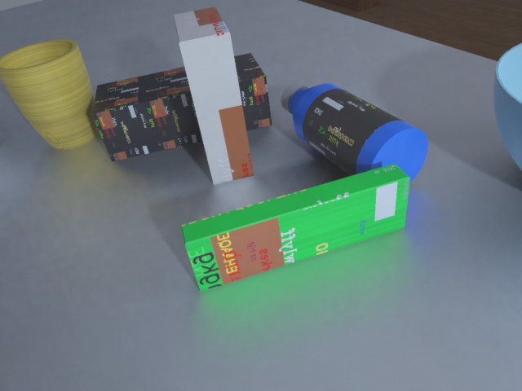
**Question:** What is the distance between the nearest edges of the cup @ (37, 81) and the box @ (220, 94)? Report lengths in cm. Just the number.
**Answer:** 12.1

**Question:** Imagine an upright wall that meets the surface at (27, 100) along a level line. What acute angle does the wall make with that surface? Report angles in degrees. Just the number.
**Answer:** 5

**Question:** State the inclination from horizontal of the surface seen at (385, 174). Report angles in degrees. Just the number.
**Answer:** 0

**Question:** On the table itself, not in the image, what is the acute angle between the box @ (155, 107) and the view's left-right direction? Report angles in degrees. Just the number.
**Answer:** 13

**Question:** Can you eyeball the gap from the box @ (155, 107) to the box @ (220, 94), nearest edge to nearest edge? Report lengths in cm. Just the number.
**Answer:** 0.4

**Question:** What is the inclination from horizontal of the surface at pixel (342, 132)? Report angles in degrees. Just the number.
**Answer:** 52

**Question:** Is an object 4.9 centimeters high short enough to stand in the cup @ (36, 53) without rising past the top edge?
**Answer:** Yes.

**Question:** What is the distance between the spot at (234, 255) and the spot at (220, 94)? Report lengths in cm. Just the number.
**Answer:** 13.0

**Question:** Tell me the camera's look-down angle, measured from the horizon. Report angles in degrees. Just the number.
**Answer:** 38

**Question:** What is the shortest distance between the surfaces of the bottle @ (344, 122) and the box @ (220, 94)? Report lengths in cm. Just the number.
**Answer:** 4.6

